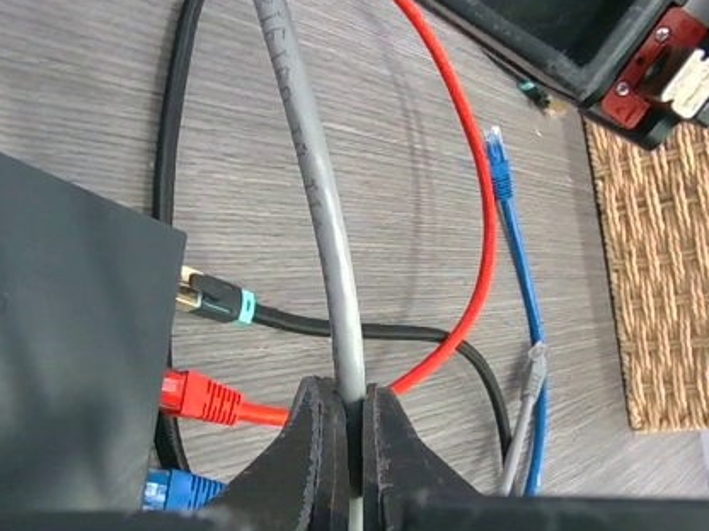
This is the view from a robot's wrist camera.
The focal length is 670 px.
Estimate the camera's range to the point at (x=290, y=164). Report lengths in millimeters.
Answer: 275 mm
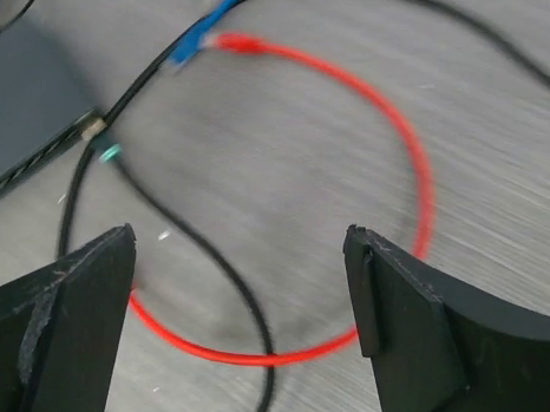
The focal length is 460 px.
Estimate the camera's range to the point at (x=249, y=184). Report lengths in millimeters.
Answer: 308 mm
